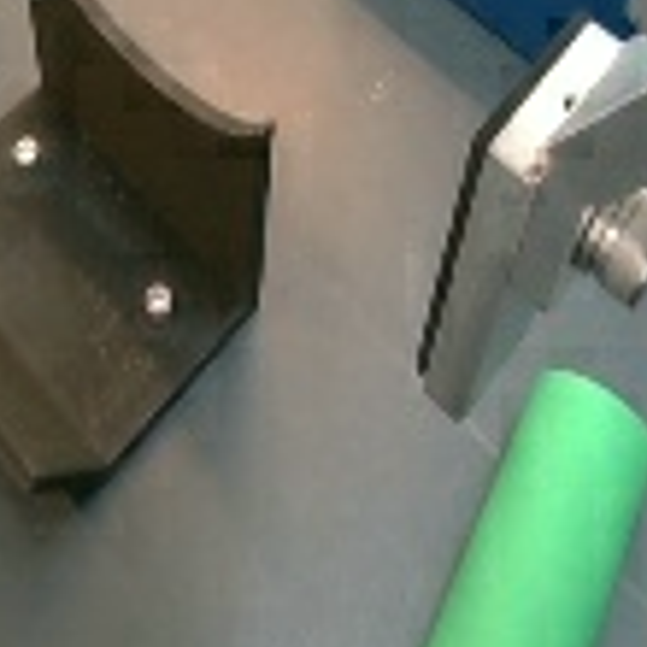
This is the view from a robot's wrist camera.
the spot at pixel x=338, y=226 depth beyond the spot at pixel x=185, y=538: 6.2 cm.
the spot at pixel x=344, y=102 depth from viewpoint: 39.4 cm.
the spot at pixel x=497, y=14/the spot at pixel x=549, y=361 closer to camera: The spot at pixel x=549, y=361.
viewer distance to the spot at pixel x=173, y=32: 40.1 cm.
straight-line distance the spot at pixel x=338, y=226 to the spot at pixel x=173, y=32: 10.5 cm.
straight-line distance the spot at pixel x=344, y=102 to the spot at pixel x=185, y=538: 16.3 cm.
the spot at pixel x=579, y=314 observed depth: 36.1 cm.
